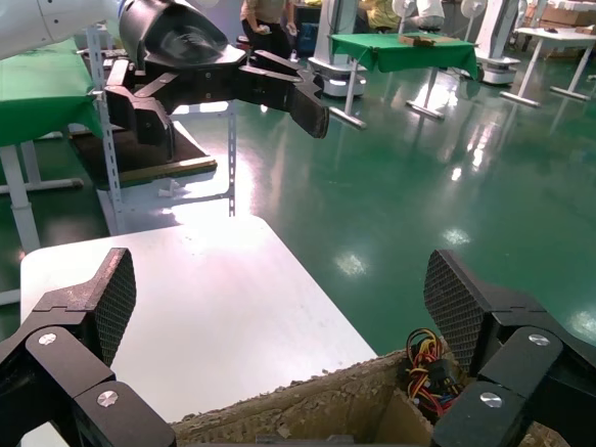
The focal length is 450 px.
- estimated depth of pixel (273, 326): 2.8 feet.
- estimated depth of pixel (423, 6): 24.1 feet.
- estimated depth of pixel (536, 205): 10.2 feet.
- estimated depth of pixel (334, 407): 1.4 feet.
